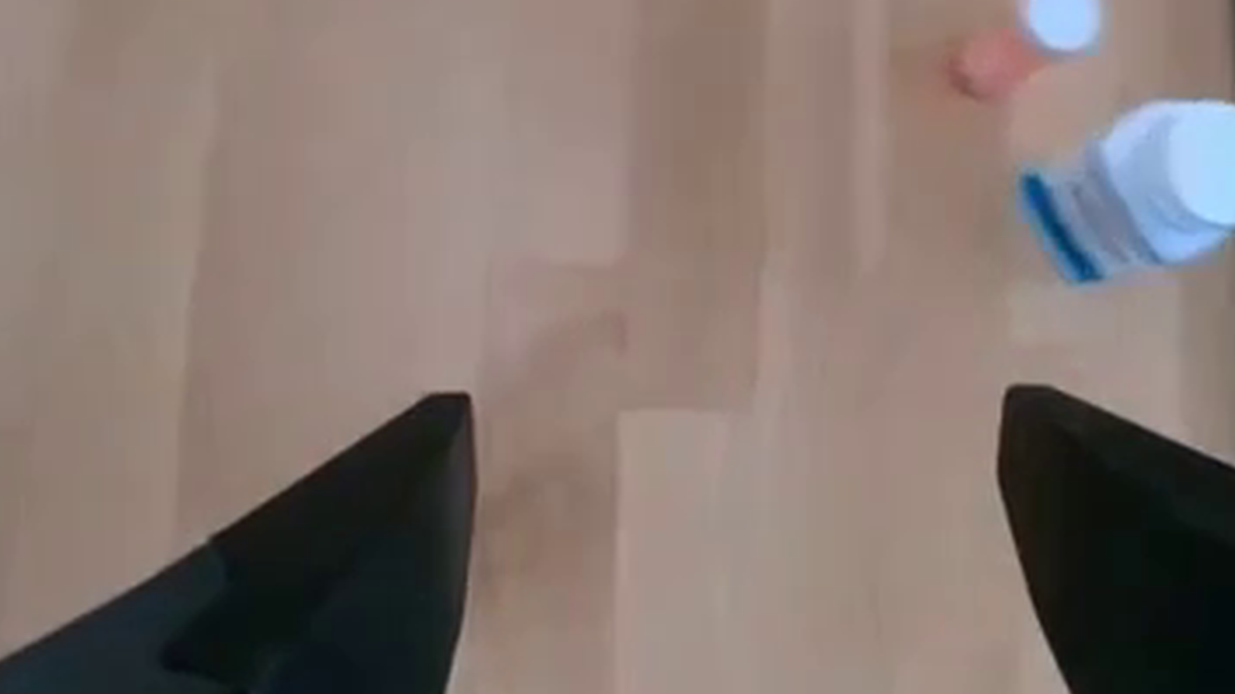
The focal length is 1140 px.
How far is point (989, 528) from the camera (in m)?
0.397
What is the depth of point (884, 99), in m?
0.416
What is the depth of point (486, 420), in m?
0.375
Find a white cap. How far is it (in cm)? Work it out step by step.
Position in the image: (1215, 155)
Endpoints: (1219, 102), (1219, 228)
Size in the image = 228 - 102 = 126 px
Physical size: about 3.9 cm
Distance = focal length * physical size / size in the image = 1140 * 3.9 / 126 = 35.3 cm
